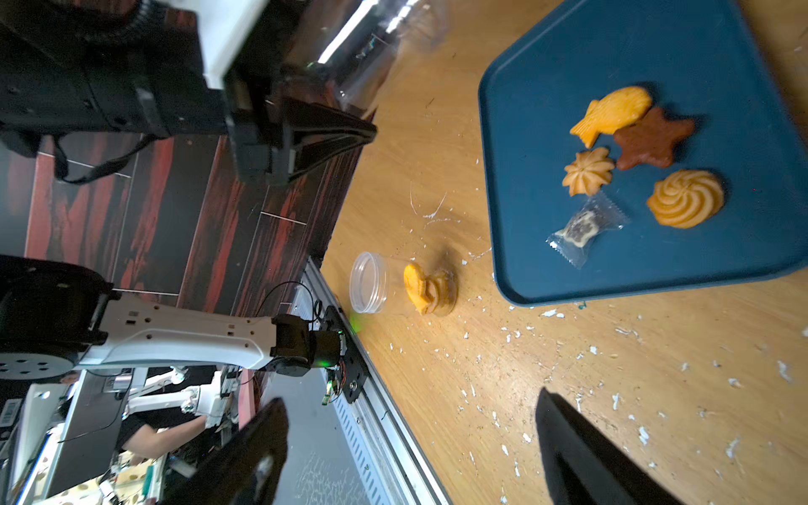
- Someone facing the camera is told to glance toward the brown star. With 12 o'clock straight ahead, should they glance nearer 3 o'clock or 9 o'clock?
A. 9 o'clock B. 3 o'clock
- A
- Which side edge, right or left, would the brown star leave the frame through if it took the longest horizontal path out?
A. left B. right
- A
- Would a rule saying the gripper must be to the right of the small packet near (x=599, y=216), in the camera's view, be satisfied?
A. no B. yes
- A
